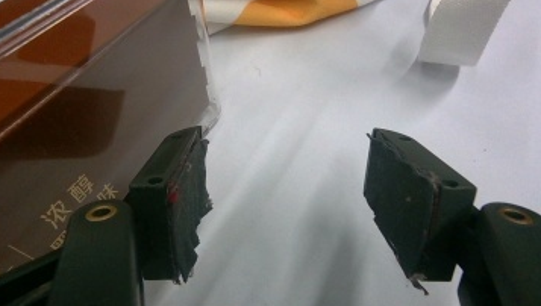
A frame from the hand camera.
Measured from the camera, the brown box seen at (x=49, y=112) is 7.4 centimetres away.
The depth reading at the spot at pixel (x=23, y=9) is 9.3 centimetres.
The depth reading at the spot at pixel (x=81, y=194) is 9.2 centimetres.
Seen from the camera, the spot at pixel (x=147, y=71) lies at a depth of 9.8 centimetres.
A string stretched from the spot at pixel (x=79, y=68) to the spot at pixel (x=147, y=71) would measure 2.3 centimetres.
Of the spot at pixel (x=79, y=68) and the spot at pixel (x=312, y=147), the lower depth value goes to the spot at pixel (x=79, y=68).
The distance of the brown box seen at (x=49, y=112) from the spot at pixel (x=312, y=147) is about 9.5 centimetres.
